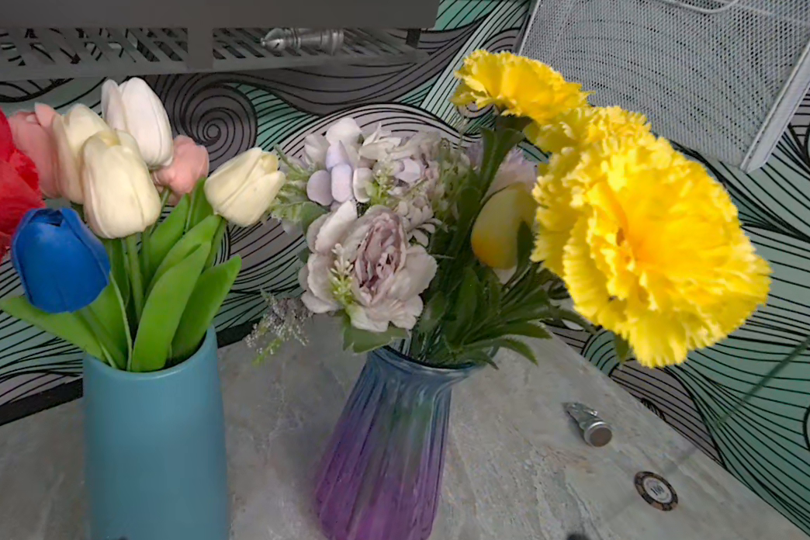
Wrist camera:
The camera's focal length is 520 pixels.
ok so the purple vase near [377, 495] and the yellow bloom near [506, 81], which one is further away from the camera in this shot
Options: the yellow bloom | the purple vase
the purple vase
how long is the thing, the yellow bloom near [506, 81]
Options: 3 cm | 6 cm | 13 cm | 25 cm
6 cm
